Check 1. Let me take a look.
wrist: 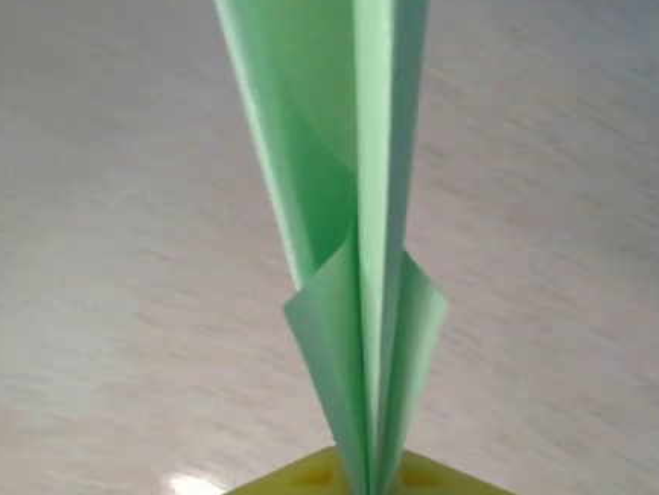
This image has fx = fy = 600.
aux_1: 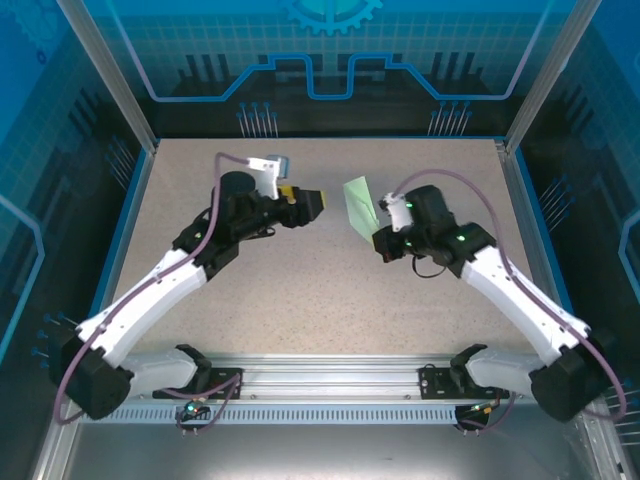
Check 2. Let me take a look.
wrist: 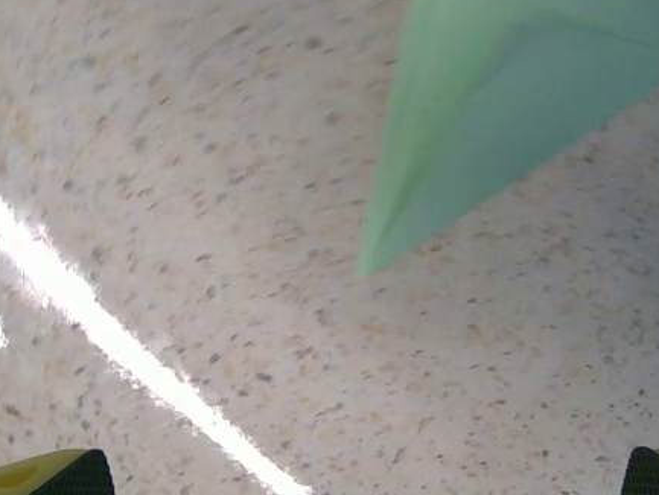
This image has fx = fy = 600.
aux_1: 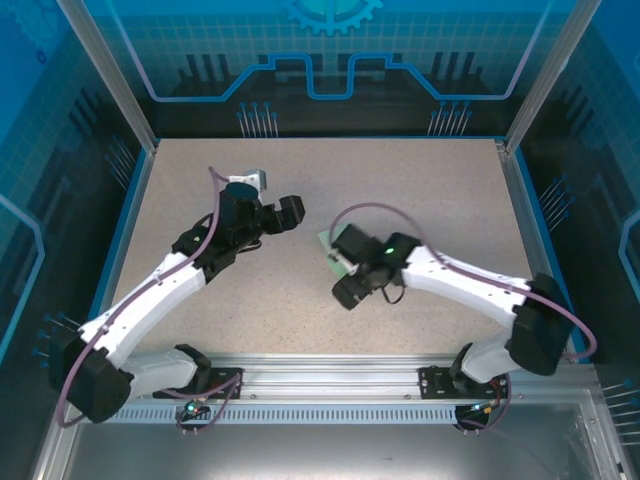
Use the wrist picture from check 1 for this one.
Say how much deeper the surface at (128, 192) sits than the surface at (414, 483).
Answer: 30.8 cm
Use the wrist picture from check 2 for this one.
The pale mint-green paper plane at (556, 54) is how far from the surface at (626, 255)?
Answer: 7.2 cm
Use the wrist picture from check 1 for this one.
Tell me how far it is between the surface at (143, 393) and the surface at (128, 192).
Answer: 12.7 cm
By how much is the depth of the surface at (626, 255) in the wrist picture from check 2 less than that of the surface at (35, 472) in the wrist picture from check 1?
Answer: 15.5 cm
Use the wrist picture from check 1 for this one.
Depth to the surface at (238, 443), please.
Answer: 31.3 cm
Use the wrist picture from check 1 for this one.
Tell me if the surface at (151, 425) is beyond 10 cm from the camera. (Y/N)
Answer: Y
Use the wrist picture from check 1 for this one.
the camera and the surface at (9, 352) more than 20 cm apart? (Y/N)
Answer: Y
